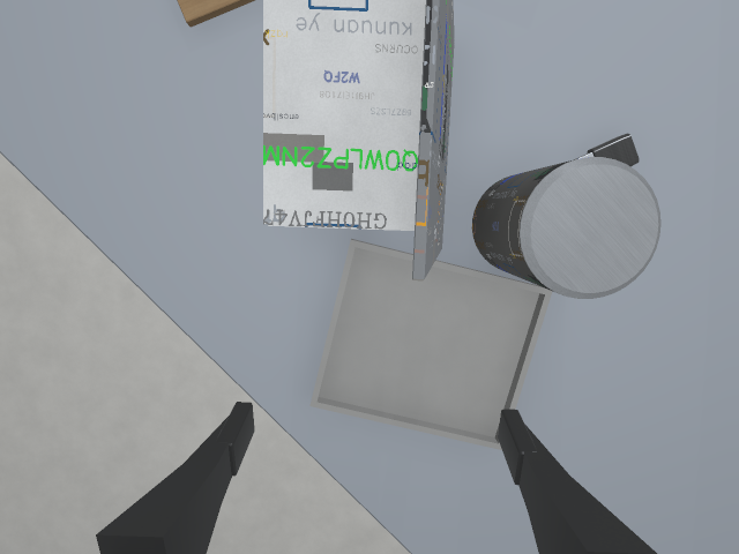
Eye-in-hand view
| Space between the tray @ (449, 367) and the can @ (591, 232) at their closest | 0.004 metres |
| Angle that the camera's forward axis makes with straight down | 8 deg |
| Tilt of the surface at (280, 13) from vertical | 90 deg |
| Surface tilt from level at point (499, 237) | 90 deg |
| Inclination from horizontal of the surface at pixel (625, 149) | 1 deg |
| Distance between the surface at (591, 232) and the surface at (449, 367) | 0.162 metres |
